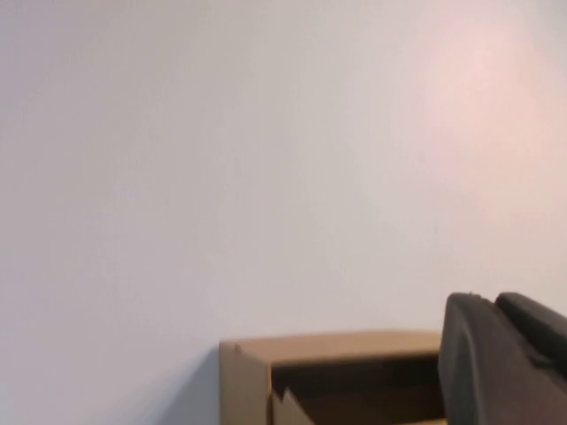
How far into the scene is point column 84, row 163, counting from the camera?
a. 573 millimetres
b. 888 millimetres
a

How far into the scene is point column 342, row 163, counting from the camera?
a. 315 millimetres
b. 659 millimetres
b

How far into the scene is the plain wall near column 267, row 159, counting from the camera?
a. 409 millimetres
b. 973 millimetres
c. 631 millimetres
c

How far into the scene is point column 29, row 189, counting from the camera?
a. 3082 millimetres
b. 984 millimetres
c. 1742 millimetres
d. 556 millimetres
d

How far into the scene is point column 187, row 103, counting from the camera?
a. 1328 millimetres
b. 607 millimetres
b

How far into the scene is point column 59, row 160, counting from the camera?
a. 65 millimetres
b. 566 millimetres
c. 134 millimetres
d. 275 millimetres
b

